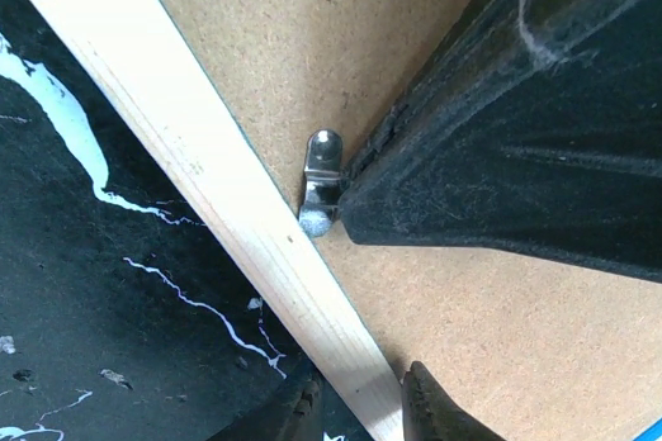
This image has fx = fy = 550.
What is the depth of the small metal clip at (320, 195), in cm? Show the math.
Physical size ≈ 2.2 cm
Opposite edges: (316, 236), (329, 129)
Size in the image = sqrt((329 - 316)^2 + (236 - 129)^2) = 108 px
Depth = focal length * physical size / size in the image = 550 * 2.2 / 108 = 11.2 cm
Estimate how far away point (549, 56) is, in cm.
6.6
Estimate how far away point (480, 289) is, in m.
0.149
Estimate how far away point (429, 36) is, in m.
0.108
